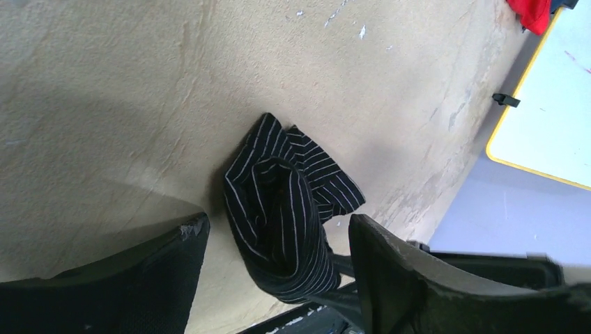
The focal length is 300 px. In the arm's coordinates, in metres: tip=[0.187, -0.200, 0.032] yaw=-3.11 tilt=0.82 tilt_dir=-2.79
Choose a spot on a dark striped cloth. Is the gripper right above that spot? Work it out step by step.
Dark striped cloth: pixel (290, 189)
Spot straight below the gripper: (284, 220)
Offset right in the picture: about 0.006 m
Offset up in the picture: about 0.014 m
Picture right, in the arm's axes = (cos(yaw), sin(yaw)) = (cos(-3.11), sin(-3.11)) = (-1.000, -0.032)
Picture up, in the arm's axes = (-sin(yaw), cos(yaw)) = (0.032, -1.000)
Move = offset right * picture right + offset up * picture up = 0.006 * (-1.000, -0.032) + 0.014 * (0.032, -1.000) = (-0.006, -0.014) m
Goal = tip + move = (0.187, -0.200) + (-0.006, -0.014) = (0.181, -0.214) m
Distance to move = sqrt((-0.006)^2 + (-0.014)^2) = 0.015 m
Lined up (within 0.02 m)? 0.015 < 0.02, so yes
